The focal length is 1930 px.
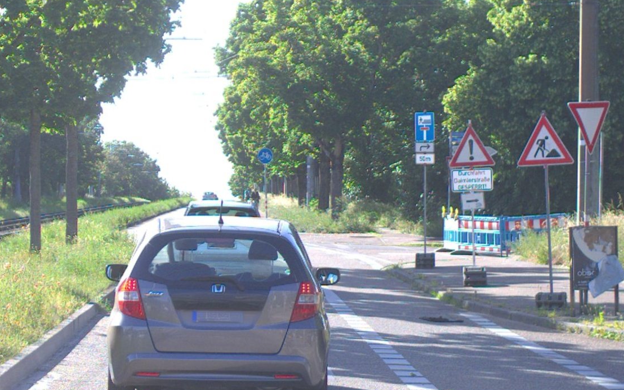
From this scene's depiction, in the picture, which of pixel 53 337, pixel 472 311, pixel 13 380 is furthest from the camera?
pixel 472 311

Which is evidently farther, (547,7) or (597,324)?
(547,7)

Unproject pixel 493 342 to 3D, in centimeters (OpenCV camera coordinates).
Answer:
(222, 181, 2382)

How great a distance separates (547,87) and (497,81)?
6.42 ft

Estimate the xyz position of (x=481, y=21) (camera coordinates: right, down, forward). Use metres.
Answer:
(6.35, -6.47, 73.15)

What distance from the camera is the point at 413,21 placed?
237 feet

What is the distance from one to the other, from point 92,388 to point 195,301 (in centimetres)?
358

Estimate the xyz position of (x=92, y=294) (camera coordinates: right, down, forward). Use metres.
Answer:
(-3.11, 1.40, 27.18)

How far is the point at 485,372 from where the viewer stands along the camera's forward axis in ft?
64.0

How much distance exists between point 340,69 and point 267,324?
57.4 m

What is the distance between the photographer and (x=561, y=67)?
65.0m

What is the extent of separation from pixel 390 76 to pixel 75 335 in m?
53.4

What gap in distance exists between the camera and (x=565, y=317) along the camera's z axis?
27071 mm

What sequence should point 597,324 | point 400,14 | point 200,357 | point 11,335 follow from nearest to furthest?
point 200,357, point 11,335, point 597,324, point 400,14

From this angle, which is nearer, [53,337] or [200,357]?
[200,357]

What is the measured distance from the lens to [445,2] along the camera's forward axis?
231 feet

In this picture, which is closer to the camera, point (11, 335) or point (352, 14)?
point (11, 335)

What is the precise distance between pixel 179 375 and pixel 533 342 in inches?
445

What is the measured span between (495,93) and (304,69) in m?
8.64

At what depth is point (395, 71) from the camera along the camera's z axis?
7367 cm

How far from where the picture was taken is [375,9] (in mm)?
70609

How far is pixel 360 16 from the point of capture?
73.7 metres

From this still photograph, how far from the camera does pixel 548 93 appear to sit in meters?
64.7
